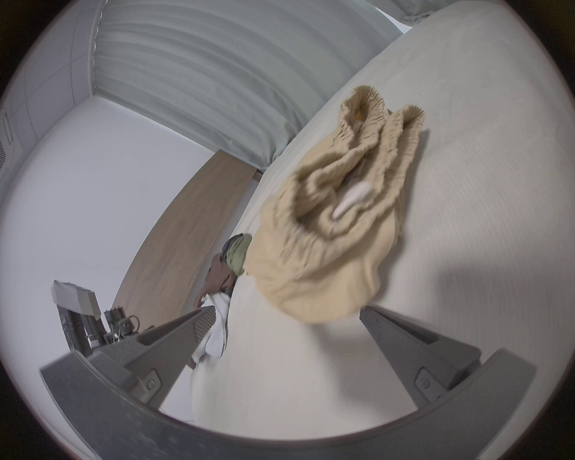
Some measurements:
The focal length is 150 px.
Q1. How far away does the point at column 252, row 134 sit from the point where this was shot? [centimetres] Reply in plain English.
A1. The point at column 252, row 134 has a depth from the camera of 108.6cm.

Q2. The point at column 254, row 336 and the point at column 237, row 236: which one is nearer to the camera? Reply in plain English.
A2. Of the point at column 254, row 336 and the point at column 237, row 236, the lower depth value goes to the point at column 254, row 336.

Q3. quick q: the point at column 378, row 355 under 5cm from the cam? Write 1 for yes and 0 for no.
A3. 0

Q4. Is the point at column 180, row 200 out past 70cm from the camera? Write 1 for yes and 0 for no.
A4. 1

